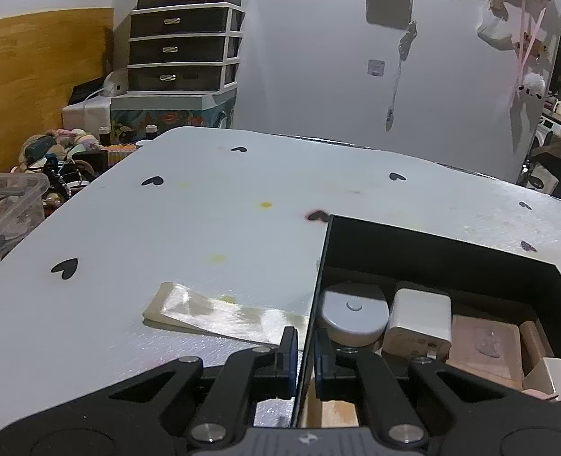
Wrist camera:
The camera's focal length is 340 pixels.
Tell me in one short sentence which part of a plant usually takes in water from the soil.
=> The roots usually take in water from the soil.
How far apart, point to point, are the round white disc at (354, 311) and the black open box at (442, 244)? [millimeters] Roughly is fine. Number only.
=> 84
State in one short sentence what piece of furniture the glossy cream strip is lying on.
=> The glossy cream strip is lying on the white table.
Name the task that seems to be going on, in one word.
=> Packing
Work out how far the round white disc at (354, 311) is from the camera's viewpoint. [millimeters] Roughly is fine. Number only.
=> 229
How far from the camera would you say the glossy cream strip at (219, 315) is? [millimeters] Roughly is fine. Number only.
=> 238
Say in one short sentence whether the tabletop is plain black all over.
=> No, the tabletop is white with small dark heart shapes on it.
